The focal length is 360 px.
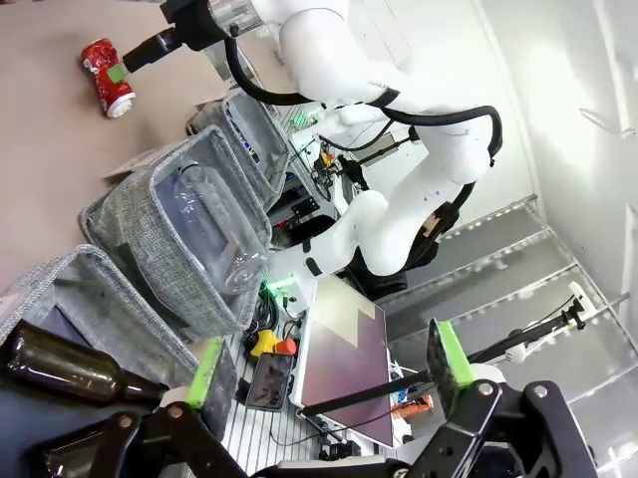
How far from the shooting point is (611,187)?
185.5 cm

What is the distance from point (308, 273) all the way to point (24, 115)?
2.512 feet

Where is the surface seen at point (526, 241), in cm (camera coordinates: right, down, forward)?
(210.0, -3.6, 324.6)

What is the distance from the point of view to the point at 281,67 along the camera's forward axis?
86.65 inches

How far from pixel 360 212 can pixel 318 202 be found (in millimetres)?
1161

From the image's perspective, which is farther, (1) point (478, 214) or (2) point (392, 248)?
(1) point (478, 214)

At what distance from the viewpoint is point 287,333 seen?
0.978 meters

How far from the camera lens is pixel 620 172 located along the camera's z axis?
1.684m

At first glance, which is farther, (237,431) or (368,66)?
(237,431)

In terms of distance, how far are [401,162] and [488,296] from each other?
1.498 metres

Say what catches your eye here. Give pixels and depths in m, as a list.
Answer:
- bottle basket (70, 289): 0.295 m

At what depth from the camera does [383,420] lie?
96.2 cm

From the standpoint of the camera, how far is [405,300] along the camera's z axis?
11.930ft

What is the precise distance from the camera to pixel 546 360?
2.264m

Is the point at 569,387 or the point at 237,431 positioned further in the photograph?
the point at 569,387

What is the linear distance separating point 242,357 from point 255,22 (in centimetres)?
66.5

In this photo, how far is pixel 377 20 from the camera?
266.7 centimetres

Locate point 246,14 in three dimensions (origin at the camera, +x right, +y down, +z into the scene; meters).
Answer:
(-0.091, -0.290, 0.382)
